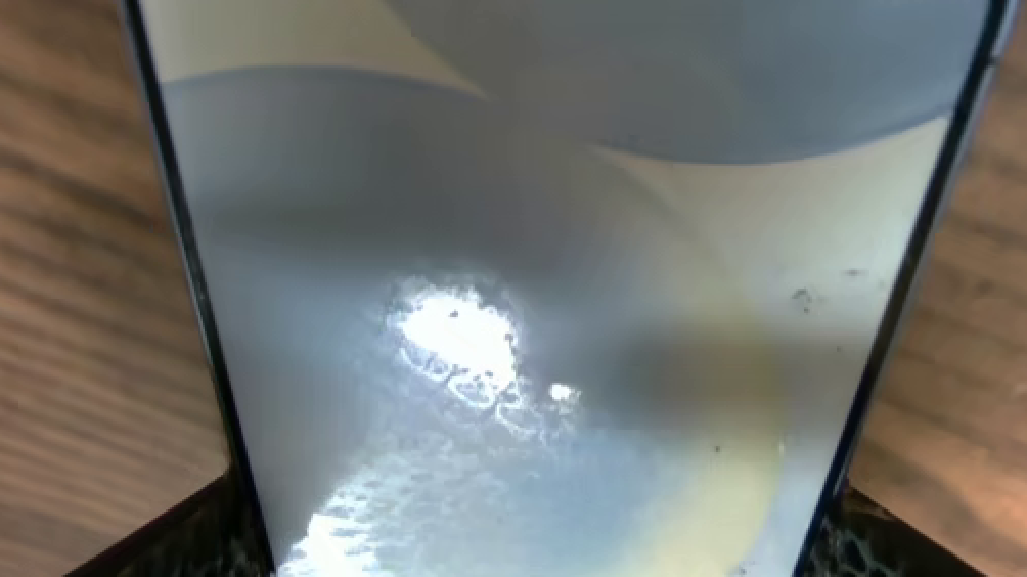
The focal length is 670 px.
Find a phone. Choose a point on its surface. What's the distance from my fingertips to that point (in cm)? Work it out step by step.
Where the fingertips would meet: at (537, 510), depth: about 9.5 cm
Phone: at (563, 134), depth: about 6.1 cm
Ahead = object depth - fingertip depth = 6.1 - 9.5 = -3.4 cm
Right of the fingertips: about 0.3 cm
Down from the fingertips: about -4.7 cm
Total distance = sqrt(ahead^2 + right^2 + down^2) = sqrt((-3.4)^2 + 0.3^2 + (-4.7)^2) = 5.8 cm
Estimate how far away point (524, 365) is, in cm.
7.3
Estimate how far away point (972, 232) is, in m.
0.075
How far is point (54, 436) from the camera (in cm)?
9.2
